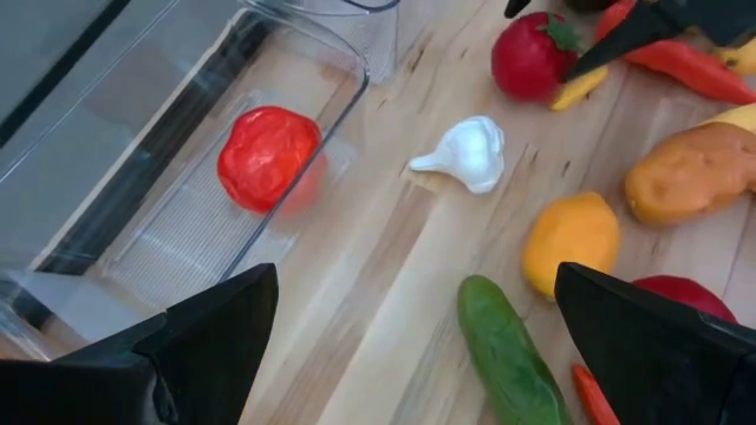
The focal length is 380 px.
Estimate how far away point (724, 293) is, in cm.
28.2
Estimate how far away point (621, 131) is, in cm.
32.7
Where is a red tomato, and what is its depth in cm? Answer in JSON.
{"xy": [274, 141], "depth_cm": 26.7}
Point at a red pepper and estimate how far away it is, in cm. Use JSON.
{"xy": [667, 57], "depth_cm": 32.1}
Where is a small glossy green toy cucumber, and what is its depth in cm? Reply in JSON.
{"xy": [523, 391], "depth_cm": 23.6}
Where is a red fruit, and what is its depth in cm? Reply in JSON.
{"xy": [536, 48], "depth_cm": 28.5}
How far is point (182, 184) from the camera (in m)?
0.33
